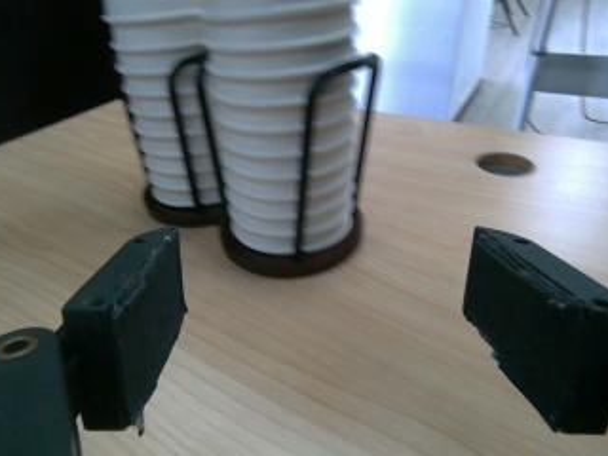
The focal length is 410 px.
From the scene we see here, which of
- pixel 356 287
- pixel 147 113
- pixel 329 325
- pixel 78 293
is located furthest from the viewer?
pixel 147 113

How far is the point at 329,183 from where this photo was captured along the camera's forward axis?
25.4 cm

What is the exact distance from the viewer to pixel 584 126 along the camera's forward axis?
73.74 inches

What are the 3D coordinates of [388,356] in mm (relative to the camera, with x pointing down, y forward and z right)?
(69, 222, 45)

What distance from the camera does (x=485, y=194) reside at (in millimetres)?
346

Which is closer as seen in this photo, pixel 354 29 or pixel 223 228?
pixel 354 29

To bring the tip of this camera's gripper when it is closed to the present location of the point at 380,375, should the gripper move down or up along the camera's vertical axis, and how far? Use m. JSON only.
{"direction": "down", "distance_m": 0.069}

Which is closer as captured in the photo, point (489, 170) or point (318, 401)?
point (318, 401)

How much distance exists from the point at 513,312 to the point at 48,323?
0.882 ft

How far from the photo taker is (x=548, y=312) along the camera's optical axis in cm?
7.2

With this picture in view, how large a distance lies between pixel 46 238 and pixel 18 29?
1058 millimetres

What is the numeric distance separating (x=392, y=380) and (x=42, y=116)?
4.340 ft

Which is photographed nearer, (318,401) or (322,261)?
(318,401)

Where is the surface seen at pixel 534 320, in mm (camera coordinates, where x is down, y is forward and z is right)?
(17, 75, 41)

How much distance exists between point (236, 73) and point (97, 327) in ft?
0.581

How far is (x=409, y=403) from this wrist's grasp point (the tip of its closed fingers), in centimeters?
12.6

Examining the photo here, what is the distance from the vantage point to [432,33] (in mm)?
1610

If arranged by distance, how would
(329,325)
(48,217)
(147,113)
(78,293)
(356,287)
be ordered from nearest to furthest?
(78,293), (329,325), (356,287), (147,113), (48,217)

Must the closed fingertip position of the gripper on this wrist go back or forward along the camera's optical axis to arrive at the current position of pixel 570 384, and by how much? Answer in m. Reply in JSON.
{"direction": "back", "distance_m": 0.044}

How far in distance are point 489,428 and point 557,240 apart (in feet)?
0.533

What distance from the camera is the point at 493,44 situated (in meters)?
3.026

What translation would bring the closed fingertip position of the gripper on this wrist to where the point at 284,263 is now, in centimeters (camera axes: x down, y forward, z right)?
(1.7, 15.8, -1.8)

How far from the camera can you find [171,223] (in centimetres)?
33.2

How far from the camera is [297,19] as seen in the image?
0.642 ft

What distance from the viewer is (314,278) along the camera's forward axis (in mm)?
274

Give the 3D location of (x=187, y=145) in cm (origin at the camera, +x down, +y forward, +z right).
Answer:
(-5.9, 29.2, -8.4)

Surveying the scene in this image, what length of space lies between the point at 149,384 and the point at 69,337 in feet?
0.060
